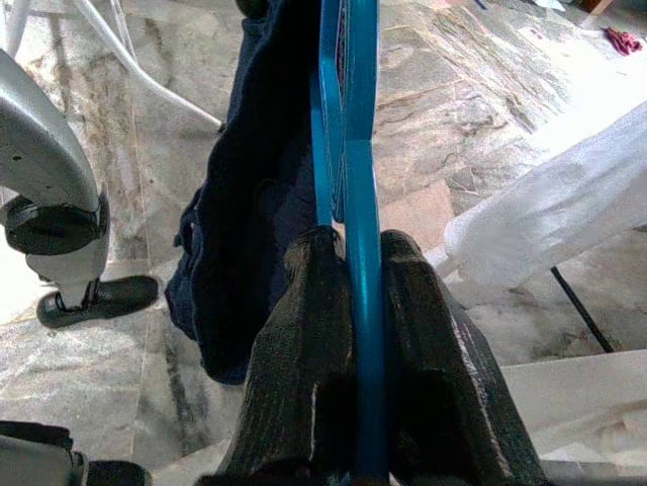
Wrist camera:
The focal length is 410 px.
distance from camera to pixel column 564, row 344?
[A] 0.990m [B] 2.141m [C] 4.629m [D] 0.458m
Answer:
[A]
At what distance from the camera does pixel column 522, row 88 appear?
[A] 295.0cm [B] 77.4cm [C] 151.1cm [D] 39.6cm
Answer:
[C]
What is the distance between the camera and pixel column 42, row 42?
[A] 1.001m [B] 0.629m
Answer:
[A]
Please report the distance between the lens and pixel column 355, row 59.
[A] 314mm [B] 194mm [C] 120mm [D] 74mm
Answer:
[D]
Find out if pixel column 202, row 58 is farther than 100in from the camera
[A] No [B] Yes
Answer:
[A]
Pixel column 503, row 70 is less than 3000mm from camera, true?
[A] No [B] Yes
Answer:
[B]
